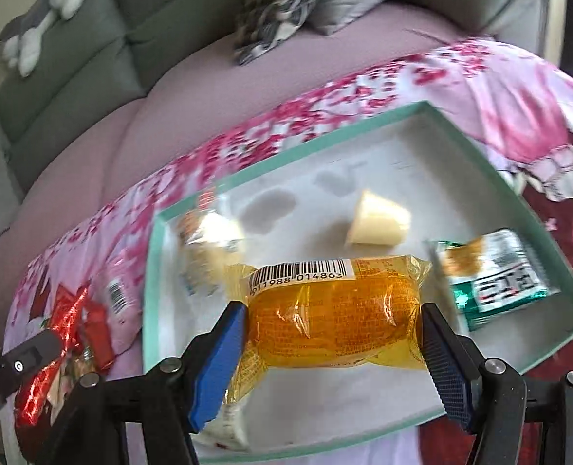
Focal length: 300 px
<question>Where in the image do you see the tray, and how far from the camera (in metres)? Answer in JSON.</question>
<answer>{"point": [470, 146], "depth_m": 0.195}</answer>
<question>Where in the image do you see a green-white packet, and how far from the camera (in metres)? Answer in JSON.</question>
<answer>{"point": [494, 273], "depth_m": 0.138}</answer>
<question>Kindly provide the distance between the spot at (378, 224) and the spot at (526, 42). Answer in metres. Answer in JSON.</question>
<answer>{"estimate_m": 0.567}</answer>
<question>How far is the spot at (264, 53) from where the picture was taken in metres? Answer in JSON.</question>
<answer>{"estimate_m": 0.461}</answer>
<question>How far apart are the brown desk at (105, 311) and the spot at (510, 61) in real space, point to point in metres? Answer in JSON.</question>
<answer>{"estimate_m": null}</answer>
